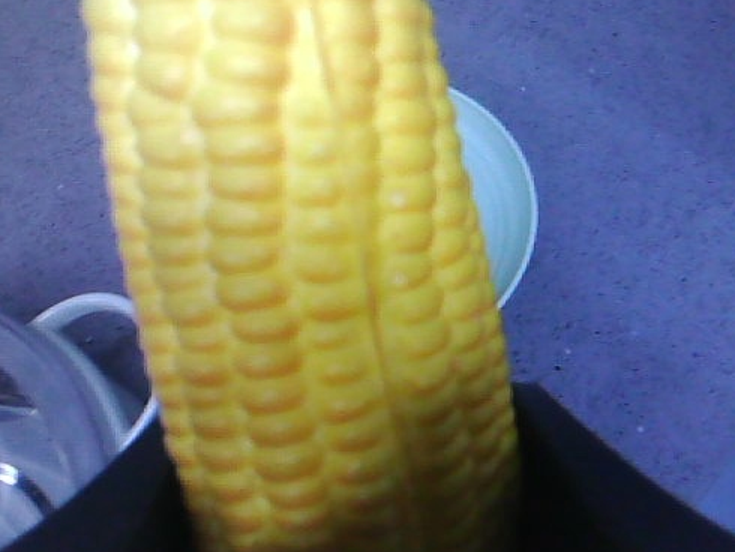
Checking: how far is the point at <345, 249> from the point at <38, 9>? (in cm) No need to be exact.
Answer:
approx. 56 centimetres
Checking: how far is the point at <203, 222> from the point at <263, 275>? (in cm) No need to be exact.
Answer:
approx. 1 centimetre
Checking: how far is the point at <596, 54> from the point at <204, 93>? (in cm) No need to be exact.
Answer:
approx. 46 centimetres
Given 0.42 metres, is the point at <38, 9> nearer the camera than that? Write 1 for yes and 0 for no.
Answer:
0
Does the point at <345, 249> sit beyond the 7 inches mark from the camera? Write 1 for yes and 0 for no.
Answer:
0
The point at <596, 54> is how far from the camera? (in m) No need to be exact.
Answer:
approx. 0.49 metres
